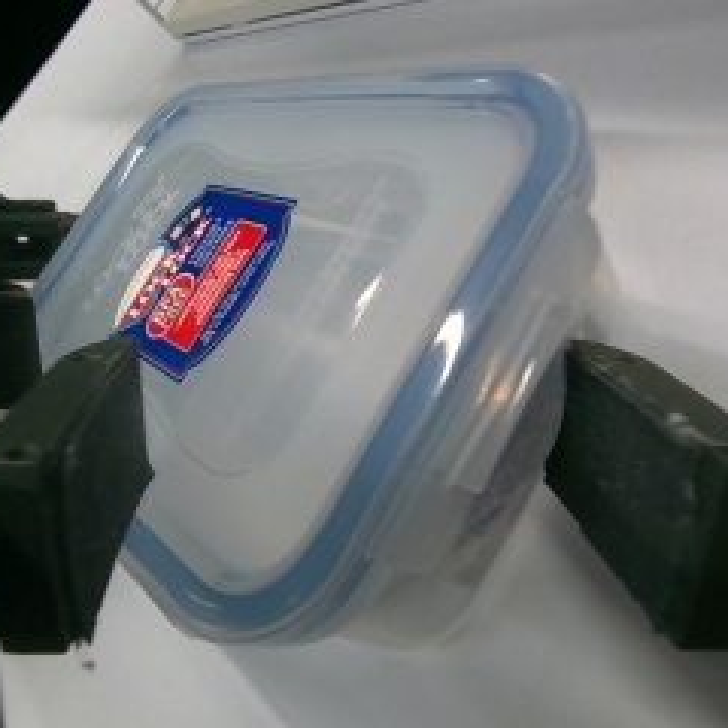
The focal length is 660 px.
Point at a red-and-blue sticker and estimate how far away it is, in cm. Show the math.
Pixel: (192, 295)
Edges: (149, 360), (254, 192)
Apparent span = sqrt((254 - 149)^2 + (360 - 192)^2) = 198 px
Real span ≈ 3.8 cm
Depth = focal length * real span / apparent span = 660 * 3.8 / 198 = 12.7 cm
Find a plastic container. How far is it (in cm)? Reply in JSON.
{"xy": [332, 244], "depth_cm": 10.8}
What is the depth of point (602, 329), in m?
0.126
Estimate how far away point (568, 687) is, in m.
0.103
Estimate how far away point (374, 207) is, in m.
0.106
